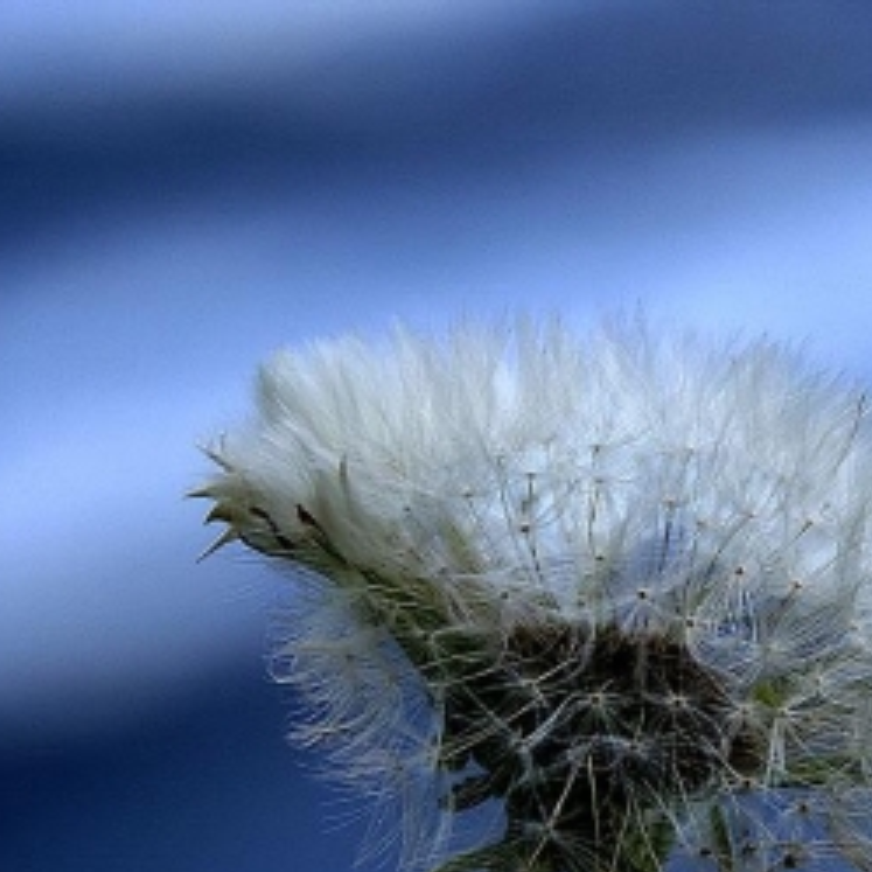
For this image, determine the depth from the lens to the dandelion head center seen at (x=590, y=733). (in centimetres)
About 17.8 cm

